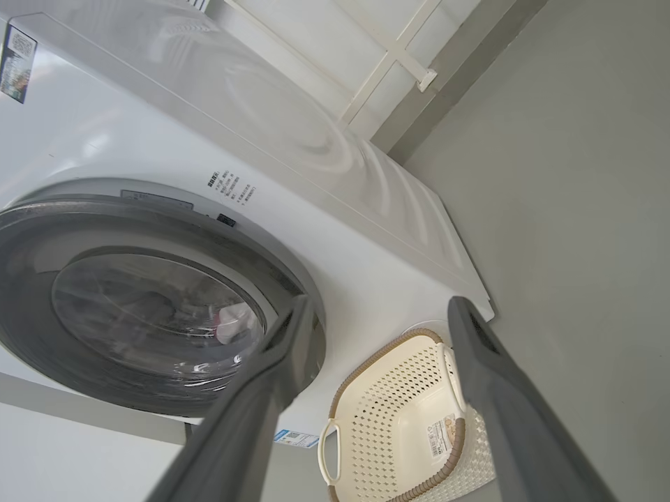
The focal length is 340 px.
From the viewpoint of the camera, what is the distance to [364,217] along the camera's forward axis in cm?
49.9

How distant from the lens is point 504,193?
73.2cm

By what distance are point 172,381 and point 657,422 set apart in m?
0.744

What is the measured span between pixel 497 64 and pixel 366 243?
0.910 meters

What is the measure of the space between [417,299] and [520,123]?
561 mm

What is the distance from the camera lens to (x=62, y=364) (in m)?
0.559

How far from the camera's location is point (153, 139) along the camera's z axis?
382 mm

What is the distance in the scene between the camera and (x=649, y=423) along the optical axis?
1.105 feet

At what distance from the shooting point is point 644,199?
46.8cm

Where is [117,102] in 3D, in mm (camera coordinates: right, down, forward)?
(-211, -144, 359)

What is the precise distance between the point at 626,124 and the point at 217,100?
2.158ft

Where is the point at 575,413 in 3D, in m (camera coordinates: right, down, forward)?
(0.320, 0.217, 0.408)

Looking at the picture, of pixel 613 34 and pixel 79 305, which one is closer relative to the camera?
pixel 79 305

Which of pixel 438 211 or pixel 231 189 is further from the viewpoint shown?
pixel 438 211

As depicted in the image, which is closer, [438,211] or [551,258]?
[551,258]

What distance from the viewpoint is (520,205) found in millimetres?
675

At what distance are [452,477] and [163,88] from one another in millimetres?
559

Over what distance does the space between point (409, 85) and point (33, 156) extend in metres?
1.221

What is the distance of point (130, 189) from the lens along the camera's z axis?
414mm

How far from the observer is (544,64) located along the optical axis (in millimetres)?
829

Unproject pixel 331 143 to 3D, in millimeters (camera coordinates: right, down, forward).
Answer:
(-7, -191, 634)

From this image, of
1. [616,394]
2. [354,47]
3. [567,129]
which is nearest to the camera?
[616,394]

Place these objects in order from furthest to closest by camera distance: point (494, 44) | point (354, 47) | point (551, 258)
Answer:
point (354, 47)
point (494, 44)
point (551, 258)
